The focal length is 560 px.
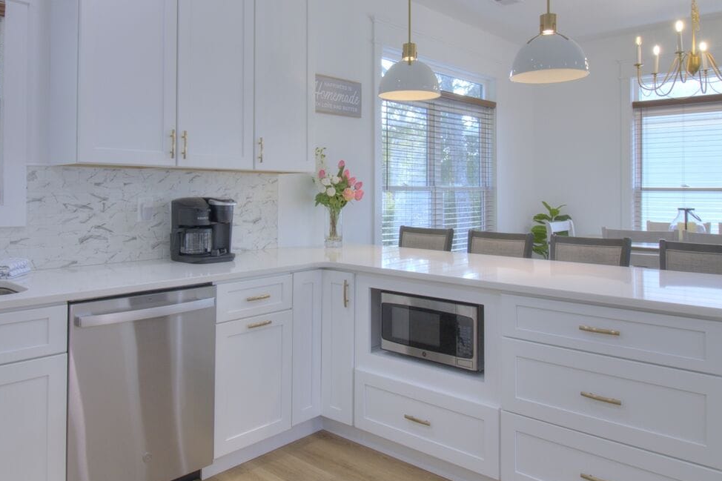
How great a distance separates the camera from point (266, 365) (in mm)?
2694

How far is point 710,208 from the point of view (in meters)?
5.47

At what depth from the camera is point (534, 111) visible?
6.29 meters

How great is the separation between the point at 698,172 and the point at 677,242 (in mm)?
3162

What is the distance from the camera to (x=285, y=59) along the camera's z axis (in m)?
3.09

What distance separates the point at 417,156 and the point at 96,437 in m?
3.34

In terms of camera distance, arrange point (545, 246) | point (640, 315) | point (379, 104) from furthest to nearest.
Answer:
point (545, 246) → point (379, 104) → point (640, 315)

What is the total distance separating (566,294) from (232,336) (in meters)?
1.41

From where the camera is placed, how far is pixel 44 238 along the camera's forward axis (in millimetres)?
2452

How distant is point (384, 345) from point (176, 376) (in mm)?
1012

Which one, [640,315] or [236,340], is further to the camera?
[236,340]

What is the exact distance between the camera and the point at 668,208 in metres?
5.67

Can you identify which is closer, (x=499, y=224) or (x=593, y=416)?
(x=593, y=416)

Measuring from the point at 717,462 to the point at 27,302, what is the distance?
2313mm

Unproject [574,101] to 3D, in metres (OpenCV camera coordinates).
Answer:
(2.25, -1.49, 6.02)

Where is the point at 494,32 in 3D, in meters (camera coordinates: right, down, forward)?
(1.31, -2.08, 5.52)

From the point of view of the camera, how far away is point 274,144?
309 centimetres

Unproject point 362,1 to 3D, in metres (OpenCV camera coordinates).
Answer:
(0.01, -1.78, 4.02)

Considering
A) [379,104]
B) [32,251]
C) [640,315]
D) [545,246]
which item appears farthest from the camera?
[545,246]

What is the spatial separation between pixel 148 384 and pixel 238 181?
141 cm

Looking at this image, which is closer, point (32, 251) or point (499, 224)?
point (32, 251)

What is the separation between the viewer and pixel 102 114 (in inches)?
91.1

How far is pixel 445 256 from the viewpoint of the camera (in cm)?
318
